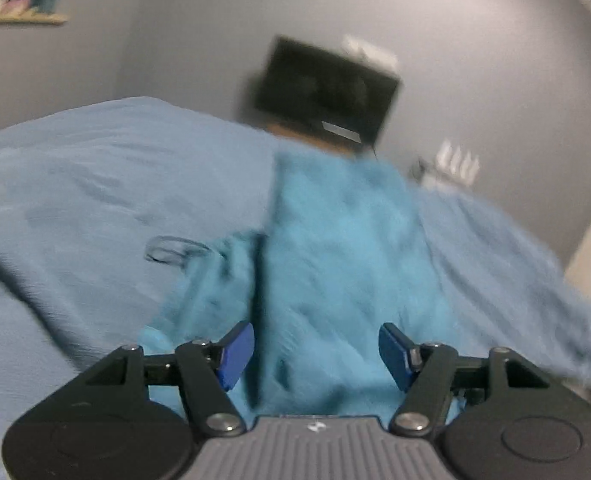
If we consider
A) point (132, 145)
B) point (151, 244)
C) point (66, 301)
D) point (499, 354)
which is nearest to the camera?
point (499, 354)

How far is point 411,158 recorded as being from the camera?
2.094 m

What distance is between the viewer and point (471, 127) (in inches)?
76.18

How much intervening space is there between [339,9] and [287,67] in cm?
56.6

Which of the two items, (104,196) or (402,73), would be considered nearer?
(104,196)

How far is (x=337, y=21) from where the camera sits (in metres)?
1.748

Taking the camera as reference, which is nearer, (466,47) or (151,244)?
(151,244)

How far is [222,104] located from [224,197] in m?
1.857

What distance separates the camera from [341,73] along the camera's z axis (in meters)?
1.791

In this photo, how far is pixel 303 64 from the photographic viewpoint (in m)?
1.790

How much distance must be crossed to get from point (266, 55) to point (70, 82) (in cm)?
138.9

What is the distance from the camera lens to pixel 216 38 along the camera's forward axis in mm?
1865

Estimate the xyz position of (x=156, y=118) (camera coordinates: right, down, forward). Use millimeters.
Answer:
(-379, -328, 762)

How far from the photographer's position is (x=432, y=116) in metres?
1.948

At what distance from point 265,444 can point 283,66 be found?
6.844 ft

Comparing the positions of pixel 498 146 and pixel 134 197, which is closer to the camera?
pixel 134 197

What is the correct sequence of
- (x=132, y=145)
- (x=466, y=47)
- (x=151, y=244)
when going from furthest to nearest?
(x=466, y=47)
(x=132, y=145)
(x=151, y=244)

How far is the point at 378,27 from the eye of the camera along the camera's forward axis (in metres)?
1.733

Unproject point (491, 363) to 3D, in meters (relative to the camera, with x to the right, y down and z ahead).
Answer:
(0.057, 0.036, 0.076)

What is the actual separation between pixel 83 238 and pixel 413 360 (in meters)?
0.332

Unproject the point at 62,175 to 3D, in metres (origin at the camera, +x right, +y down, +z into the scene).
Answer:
(-0.331, -0.092, 0.356)

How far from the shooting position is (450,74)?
180.2cm

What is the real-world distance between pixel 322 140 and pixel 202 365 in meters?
2.024
